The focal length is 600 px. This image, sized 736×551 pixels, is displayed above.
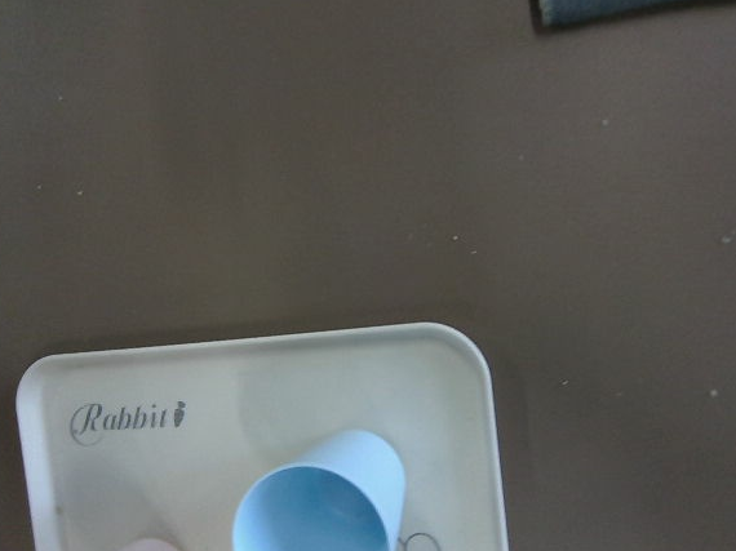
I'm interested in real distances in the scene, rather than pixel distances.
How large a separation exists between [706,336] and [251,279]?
25.2 centimetres

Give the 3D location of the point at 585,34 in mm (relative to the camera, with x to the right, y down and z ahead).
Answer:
(112, -124, 306)

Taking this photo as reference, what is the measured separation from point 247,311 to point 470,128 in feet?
0.56

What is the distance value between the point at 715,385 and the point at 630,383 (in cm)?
4.1

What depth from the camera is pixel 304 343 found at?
35.4cm

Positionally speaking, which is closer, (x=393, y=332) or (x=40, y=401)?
(x=393, y=332)

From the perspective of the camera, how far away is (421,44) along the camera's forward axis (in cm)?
32.7

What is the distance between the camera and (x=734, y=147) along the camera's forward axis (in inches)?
11.50

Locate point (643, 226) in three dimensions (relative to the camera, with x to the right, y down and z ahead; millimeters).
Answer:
(142, -25, 305)

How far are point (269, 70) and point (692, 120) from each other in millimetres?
231

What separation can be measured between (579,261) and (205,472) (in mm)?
257

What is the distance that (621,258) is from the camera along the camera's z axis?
30.9 centimetres

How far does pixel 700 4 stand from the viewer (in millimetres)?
292

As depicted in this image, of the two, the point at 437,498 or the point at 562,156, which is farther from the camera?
the point at 437,498

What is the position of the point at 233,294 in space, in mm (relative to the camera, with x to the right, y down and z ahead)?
(-82, 12, 365)

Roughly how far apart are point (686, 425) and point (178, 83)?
0.35 metres

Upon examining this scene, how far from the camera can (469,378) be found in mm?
330

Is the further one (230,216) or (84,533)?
(84,533)

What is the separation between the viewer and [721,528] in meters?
0.30

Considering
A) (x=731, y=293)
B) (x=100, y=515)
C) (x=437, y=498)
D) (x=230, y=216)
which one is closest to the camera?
(x=731, y=293)

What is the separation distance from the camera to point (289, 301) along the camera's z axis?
35.6 cm

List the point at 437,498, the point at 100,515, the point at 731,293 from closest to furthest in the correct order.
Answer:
the point at 731,293, the point at 437,498, the point at 100,515

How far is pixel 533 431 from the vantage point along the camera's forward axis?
325 millimetres
